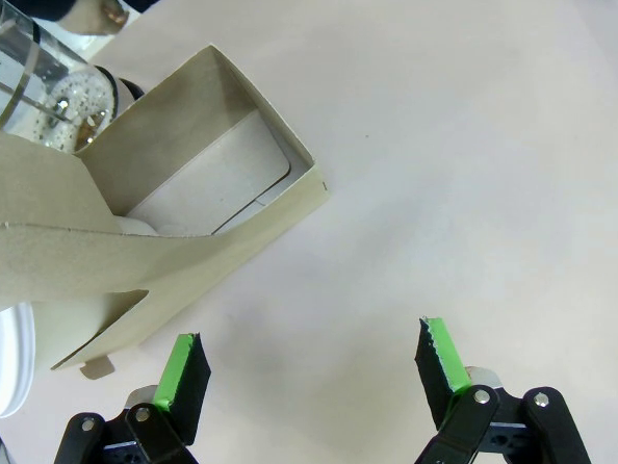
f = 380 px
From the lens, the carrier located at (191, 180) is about 258 millimeters away.
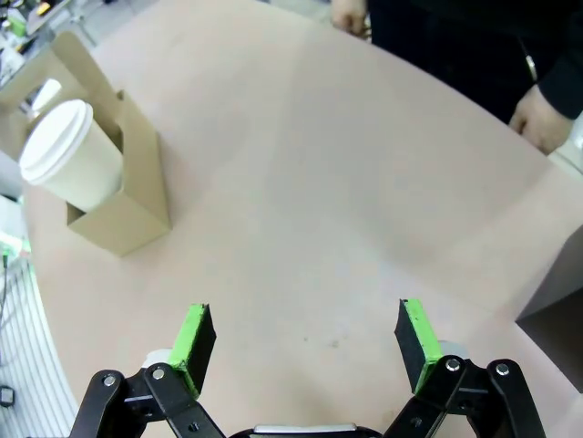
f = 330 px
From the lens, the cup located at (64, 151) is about 237 millimeters away.
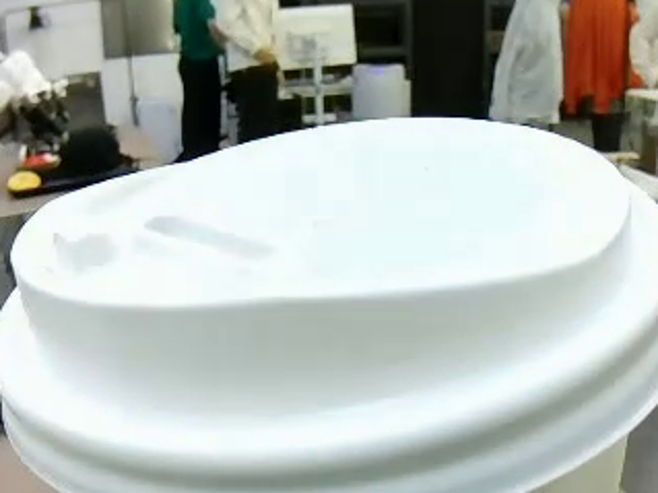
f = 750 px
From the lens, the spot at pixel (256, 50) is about 4224 millimeters away.
